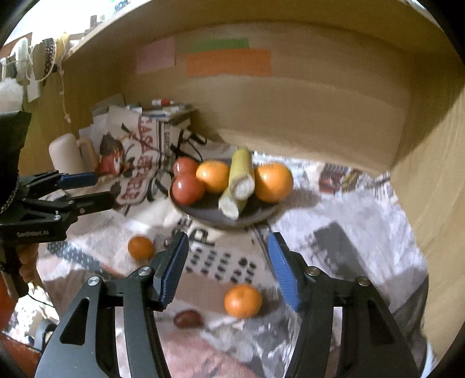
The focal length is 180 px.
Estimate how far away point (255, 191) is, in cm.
26.8
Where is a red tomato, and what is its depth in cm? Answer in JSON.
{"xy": [188, 188], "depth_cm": 25.7}
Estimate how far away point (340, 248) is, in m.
0.213
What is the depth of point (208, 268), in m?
0.201
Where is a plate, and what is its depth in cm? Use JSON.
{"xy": [205, 210], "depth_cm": 27.5}
